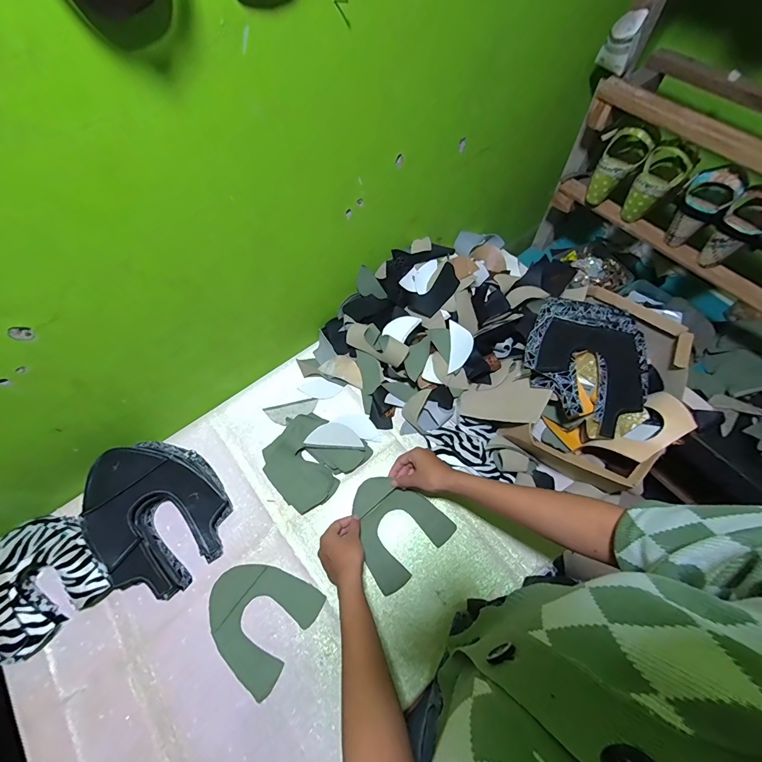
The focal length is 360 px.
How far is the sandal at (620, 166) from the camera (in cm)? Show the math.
Endpoints: (584, 201), (651, 134)
Physical size ≈ 19.4 cm
Apparent size = sqrt((651 - 584)^2 + (201 - 134)^2) = 95 px
Distance from the camera = focal length * physical size / apparent size = 360 * 19.4 / 95 = 73.5 cm
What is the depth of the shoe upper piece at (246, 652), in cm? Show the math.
Endpoints: (309, 583), (245, 688)
Physical size ≈ 19.4 cm
Apparent size = sqrt((309 - 245)^2 + (688 - 583)^2) = 123 px
Distance from the camera = focal length * physical size / apparent size = 360 * 19.4 / 123 = 56.8 cm
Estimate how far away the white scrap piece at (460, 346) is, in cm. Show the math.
Endpoints: (452, 320), (450, 373)
Physical size ≈ 10.1 cm
Apparent size = sqrt((452 - 450)^2 + (373 - 320)^2) = 53 px
Distance from the camera = focal length * physical size / apparent size = 360 * 10.1 / 53 = 68.6 cm
